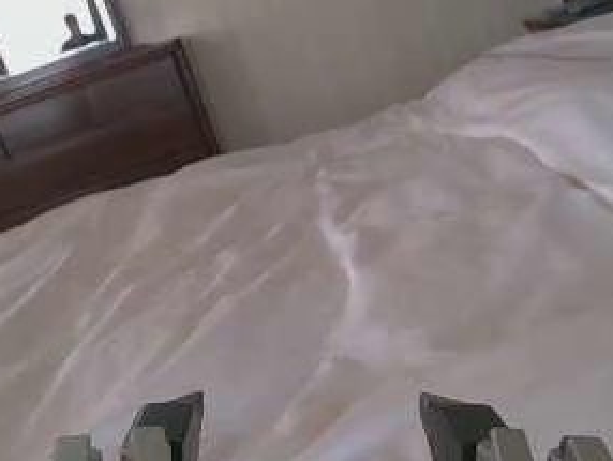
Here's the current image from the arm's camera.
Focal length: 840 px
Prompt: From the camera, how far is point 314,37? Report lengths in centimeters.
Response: 353.6 cm

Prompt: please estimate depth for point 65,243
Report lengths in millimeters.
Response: 1297 mm

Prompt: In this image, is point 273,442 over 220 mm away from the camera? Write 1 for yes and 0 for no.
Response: 1

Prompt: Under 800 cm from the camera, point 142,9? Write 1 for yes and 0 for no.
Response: 1

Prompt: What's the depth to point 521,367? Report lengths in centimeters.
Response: 49.1 cm

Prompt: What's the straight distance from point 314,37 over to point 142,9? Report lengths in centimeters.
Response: 72.1 cm

